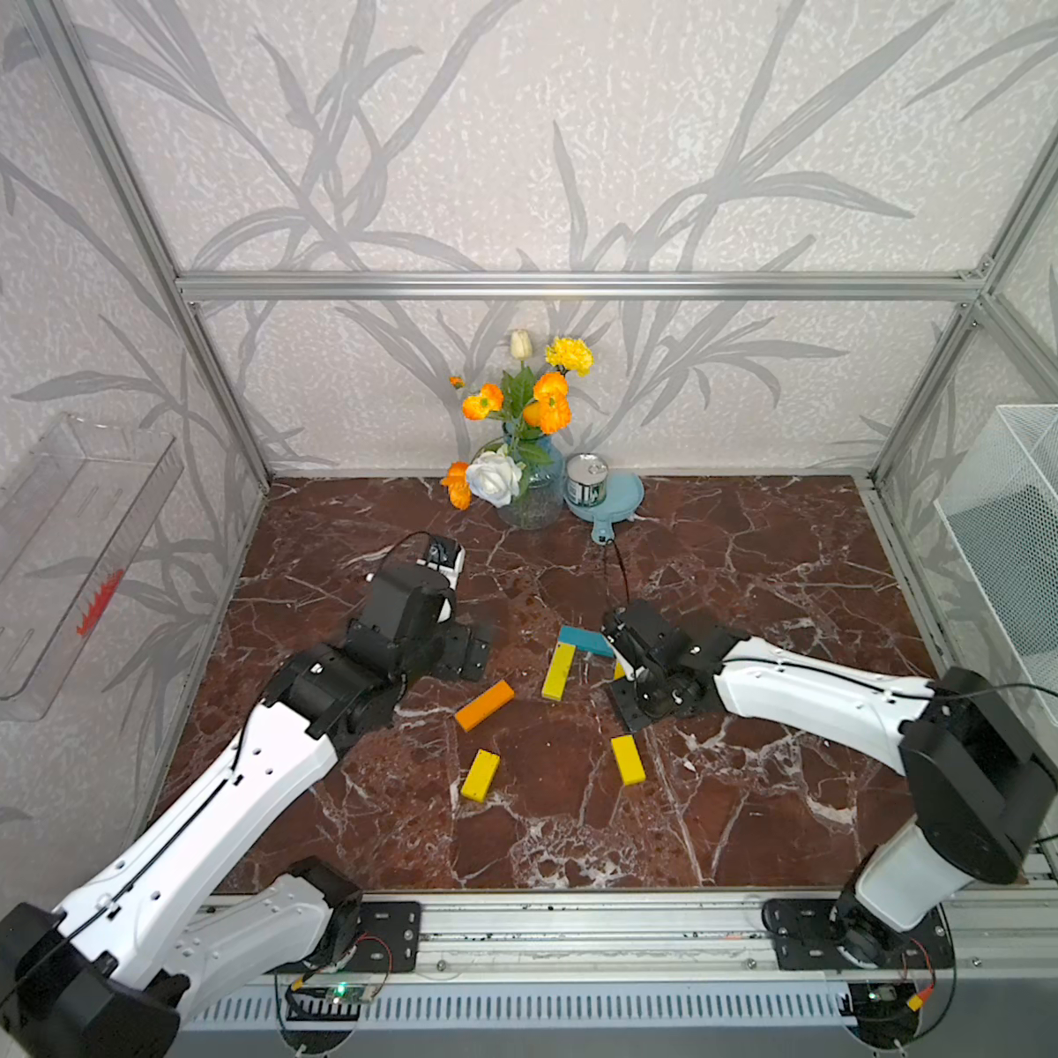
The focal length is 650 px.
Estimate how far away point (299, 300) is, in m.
0.995
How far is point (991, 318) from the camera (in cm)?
95.5
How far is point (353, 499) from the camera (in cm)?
120.0
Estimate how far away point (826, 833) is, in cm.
82.7
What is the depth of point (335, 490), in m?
1.219
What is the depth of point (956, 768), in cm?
44.7
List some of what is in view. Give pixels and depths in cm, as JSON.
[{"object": "orange block", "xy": [497, 697], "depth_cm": 94.0}, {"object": "aluminium front rail", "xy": [565, 935], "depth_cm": 76.5}, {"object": "flower bouquet in vase", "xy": [520, 472], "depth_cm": 84.8}, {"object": "metal tin can", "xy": [588, 473], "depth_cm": 116.3}]
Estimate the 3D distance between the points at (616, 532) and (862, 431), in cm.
51.2
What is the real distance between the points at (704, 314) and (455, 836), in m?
0.845
